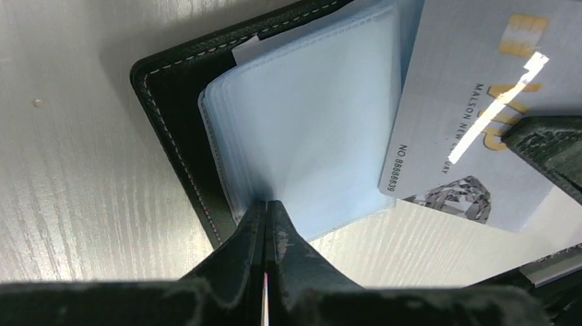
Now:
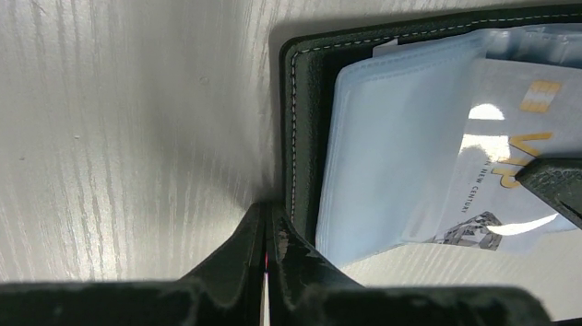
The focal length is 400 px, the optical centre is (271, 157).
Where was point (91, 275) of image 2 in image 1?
out of view
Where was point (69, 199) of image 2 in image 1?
out of view
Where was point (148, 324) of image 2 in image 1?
on the gripper
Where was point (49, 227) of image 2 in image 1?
out of view
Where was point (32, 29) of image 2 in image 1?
out of view
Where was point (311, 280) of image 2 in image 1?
on the gripper
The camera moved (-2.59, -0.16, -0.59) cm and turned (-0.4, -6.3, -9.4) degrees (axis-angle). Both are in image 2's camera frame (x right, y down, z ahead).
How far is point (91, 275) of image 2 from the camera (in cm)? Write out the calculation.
Match in image 1: out of view, so can't triangulate
Estimated depth ≈ 15.2 cm
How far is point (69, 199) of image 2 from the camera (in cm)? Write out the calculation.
Match in image 1: out of view, so can't triangulate
Estimated depth ≈ 12.7 cm
